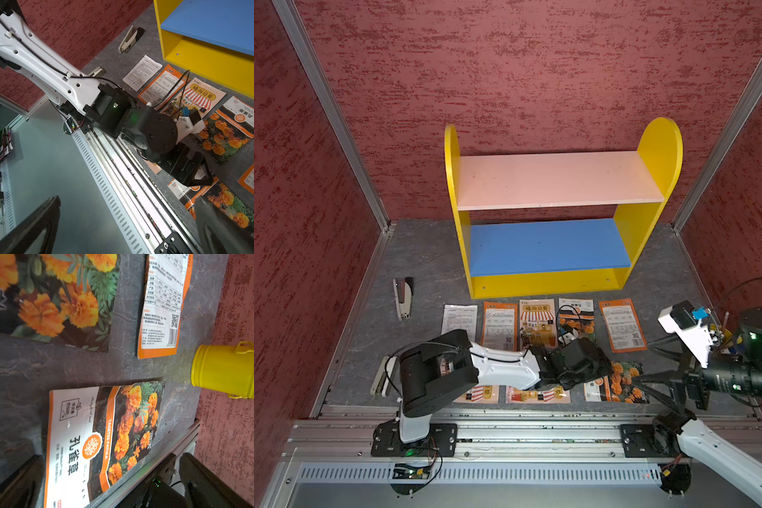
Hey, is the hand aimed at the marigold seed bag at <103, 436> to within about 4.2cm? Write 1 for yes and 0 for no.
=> 1
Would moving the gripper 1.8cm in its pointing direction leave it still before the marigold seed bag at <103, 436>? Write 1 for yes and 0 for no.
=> 1
